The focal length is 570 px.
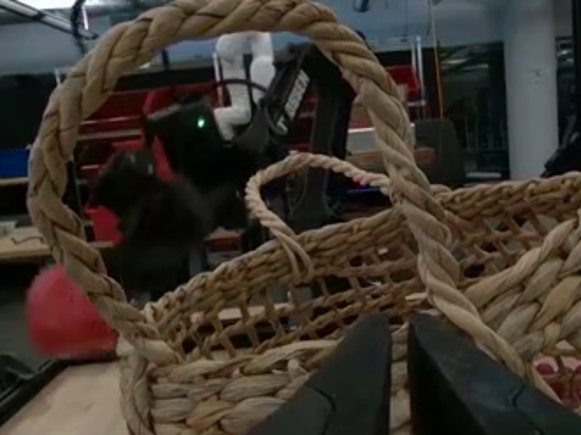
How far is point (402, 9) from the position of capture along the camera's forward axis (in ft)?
16.166

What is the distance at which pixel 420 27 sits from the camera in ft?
16.211

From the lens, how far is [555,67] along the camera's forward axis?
4.738 meters

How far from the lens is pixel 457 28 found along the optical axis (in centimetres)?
490.9

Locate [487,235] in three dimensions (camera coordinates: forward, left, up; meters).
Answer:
(0.293, -0.105, -0.010)

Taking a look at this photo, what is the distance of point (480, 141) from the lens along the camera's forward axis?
4.877 m

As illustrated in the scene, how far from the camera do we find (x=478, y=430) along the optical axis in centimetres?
6.4

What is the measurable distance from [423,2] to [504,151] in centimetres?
147.0

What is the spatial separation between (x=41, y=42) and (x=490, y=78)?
387.6cm

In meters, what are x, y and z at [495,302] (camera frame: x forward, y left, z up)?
(0.136, -0.051, -0.021)

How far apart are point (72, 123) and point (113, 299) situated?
0.049 metres

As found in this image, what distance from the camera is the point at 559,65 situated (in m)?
4.730

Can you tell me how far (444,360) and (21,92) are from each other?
5562mm

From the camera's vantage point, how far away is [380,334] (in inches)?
3.55

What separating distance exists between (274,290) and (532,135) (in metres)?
4.999

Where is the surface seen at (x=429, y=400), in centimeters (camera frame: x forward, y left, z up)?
(8.6, -2.2, -2.9)

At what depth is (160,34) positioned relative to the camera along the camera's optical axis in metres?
0.143
